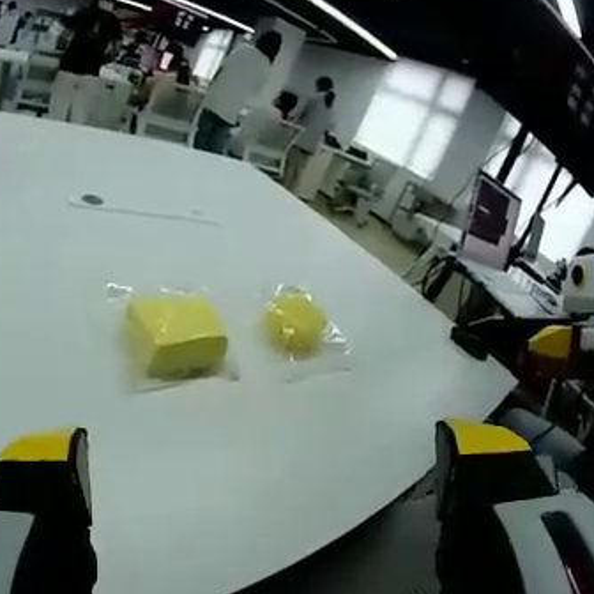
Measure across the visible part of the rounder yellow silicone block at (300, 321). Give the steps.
Physical size ≈ 8.1 cm
Endpoints: (264, 321), (326, 321)
Size in the image = 326 − 264 = 62 px
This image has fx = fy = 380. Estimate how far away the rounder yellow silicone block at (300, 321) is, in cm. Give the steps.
Distance = focal length × physical size / size in the image = 380 × 8.1 / 62 = 49.6 cm
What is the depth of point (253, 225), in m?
0.816
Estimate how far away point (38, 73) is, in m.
2.456
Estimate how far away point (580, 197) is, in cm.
327.4
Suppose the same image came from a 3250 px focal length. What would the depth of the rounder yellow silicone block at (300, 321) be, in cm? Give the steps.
Distance = focal length × physical size / size in the image = 3250 × 8.1 / 62 = 424.6 cm
